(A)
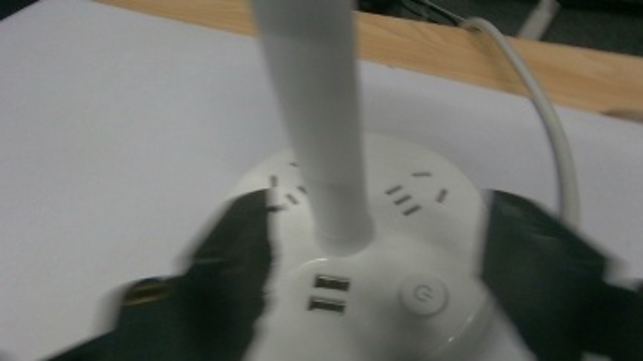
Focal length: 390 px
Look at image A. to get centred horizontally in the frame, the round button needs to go left.
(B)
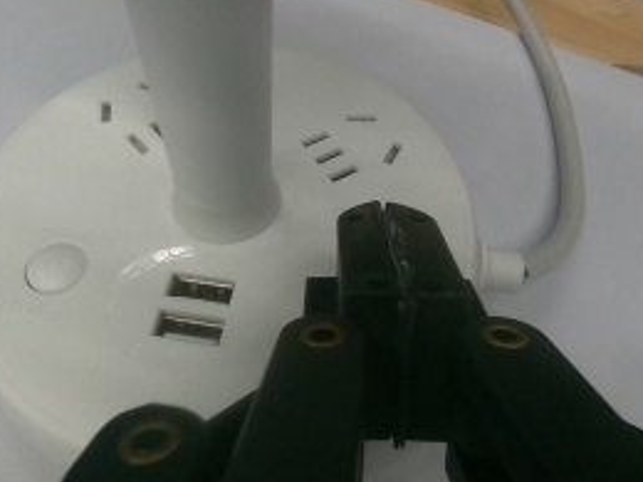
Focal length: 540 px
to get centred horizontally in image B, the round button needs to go right.
